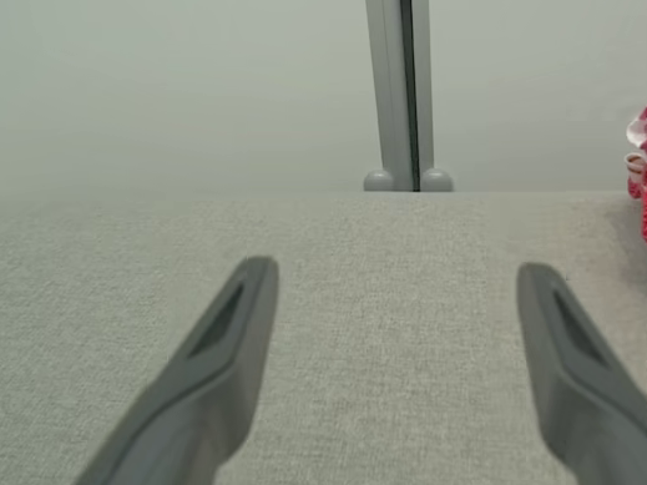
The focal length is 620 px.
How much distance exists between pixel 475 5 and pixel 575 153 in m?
0.205

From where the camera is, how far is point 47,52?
2.606ft

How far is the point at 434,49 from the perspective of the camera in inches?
26.25

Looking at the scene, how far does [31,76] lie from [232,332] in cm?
84.1

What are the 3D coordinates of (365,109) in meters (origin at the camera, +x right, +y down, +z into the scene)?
(0.049, -0.158, 0.723)

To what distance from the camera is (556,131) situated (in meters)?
0.678

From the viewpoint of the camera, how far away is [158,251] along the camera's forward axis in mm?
415

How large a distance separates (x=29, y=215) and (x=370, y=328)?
1.070 feet

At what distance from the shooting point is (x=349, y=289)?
347 millimetres

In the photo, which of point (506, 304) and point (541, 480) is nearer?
point (541, 480)

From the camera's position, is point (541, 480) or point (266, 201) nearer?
point (541, 480)

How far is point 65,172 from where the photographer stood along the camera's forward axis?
0.889m

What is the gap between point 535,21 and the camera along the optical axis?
62.1 centimetres

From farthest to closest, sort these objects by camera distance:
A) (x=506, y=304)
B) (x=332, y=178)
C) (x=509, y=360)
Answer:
(x=332, y=178) > (x=506, y=304) > (x=509, y=360)

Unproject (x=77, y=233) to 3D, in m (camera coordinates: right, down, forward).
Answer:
(-0.174, -0.006, 0.460)

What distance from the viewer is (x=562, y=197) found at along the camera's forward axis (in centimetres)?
43.4

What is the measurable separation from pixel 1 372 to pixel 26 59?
59.9 cm

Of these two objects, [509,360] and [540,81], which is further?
[540,81]

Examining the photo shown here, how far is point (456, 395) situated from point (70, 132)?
73.4 centimetres

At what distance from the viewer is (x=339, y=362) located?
0.296 m

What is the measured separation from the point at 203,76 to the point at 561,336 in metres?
0.724

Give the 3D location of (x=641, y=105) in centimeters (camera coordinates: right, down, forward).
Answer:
(34.7, -15.2, 63.4)

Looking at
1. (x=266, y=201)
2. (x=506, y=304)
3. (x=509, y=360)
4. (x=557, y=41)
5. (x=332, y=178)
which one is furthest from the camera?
(x=332, y=178)
